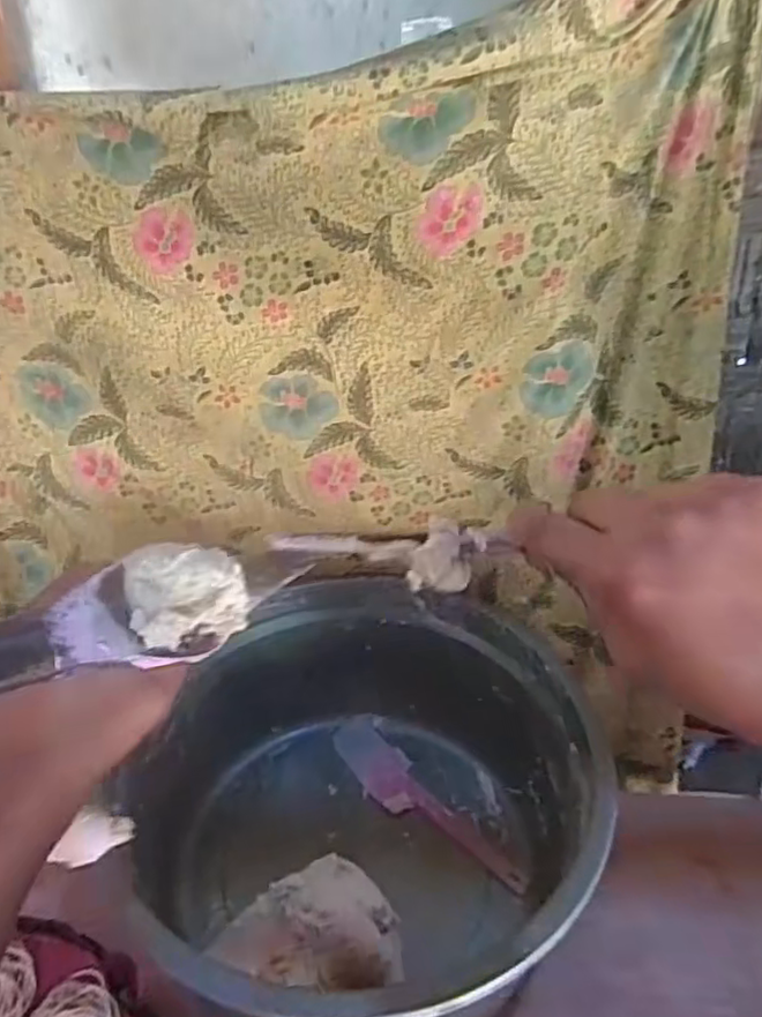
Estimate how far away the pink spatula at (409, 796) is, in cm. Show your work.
Edges: (344, 722), (520, 896)
Real size ≈ 24.5 cm
Size in the image = √((520 - 344)² + (896 - 722)²) = 247 px
Focal length ≈ 710 px
Distance = focal length · real size / size in the image = 710 · 24.5 / 247 = 70.4 cm
